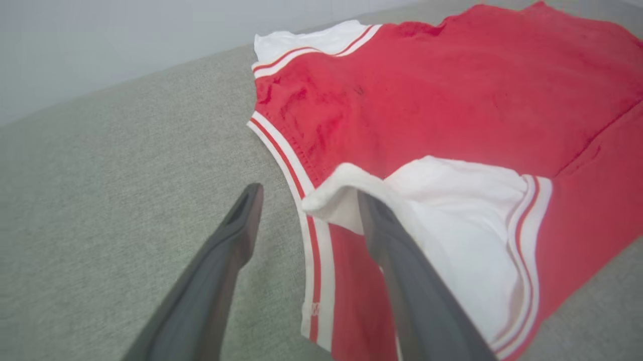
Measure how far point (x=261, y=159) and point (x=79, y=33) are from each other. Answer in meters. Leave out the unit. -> 0.418
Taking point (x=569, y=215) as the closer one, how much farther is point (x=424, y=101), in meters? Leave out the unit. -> 0.067
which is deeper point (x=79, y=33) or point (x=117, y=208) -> point (x=79, y=33)
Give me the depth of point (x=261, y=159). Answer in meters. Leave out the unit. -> 0.187
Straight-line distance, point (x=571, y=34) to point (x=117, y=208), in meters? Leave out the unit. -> 0.480
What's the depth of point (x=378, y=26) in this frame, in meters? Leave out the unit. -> 0.273
